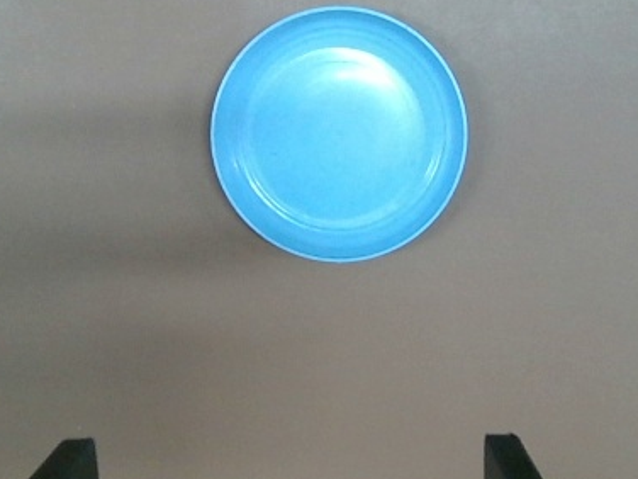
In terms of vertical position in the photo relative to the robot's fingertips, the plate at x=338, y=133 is further up.
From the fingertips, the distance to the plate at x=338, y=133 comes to 0.373 m.
